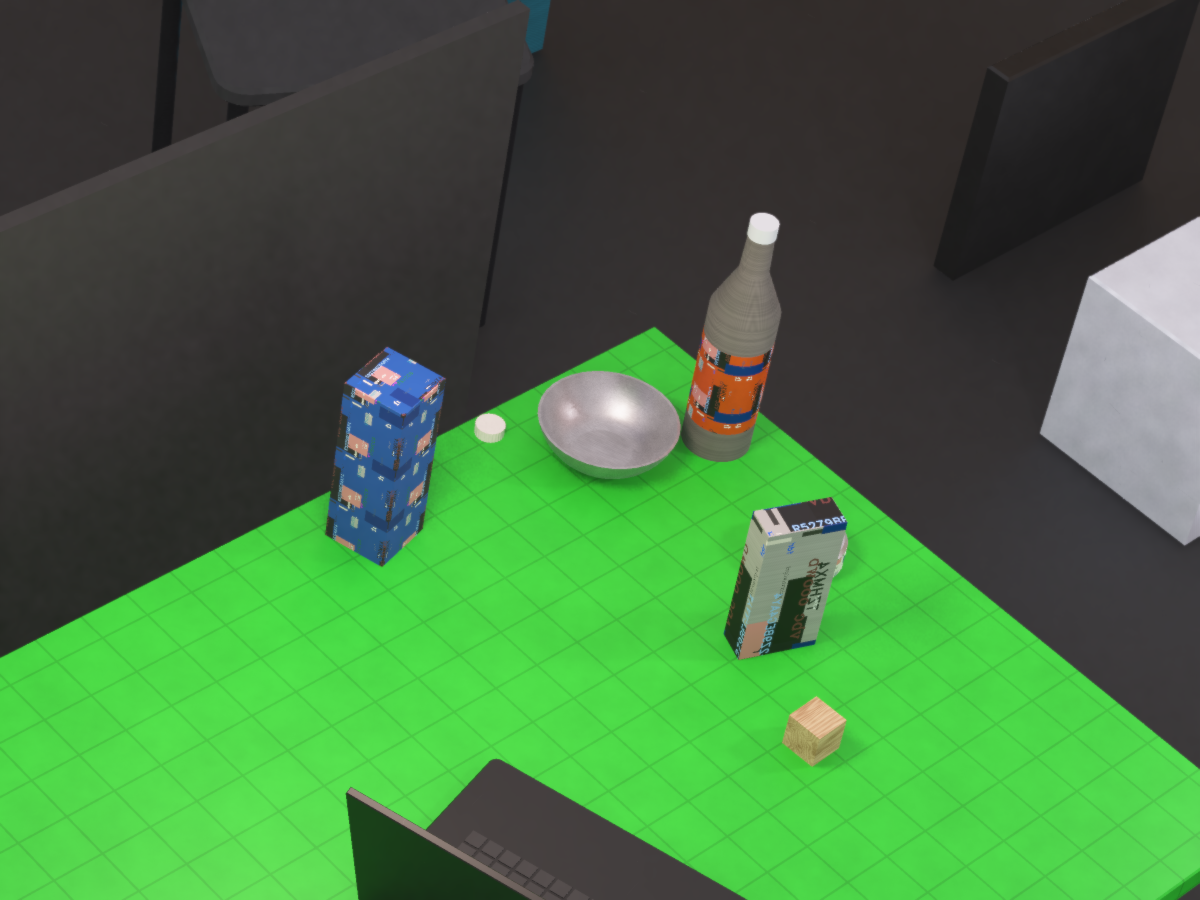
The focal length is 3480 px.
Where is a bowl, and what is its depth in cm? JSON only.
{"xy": [608, 424], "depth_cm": 373.8}
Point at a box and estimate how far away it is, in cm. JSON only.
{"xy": [784, 577], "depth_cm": 344.9}
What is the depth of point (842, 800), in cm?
339.4
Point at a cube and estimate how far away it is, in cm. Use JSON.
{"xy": [814, 731], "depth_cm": 340.0}
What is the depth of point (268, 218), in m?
3.728
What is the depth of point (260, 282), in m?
3.786
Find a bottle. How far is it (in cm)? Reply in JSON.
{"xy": [735, 352], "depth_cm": 362.3}
